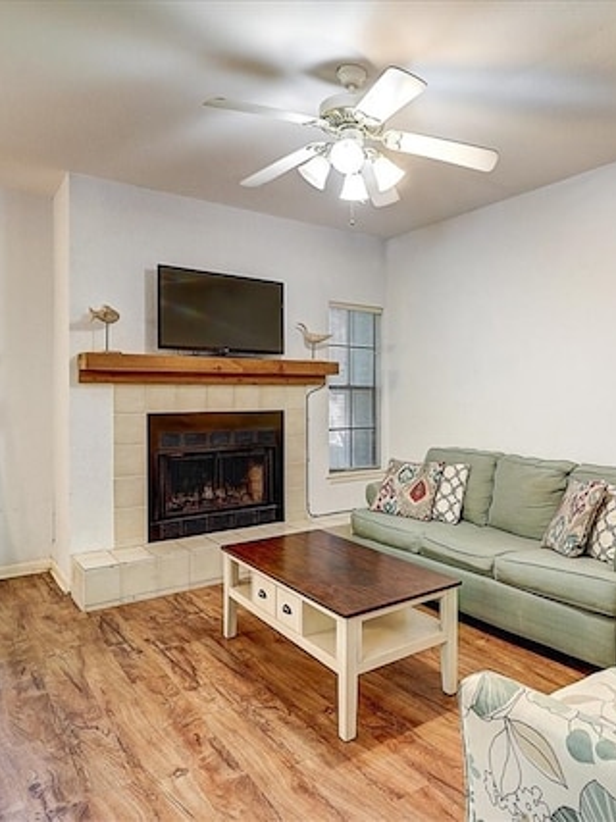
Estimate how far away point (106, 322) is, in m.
3.688
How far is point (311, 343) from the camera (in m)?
4.684
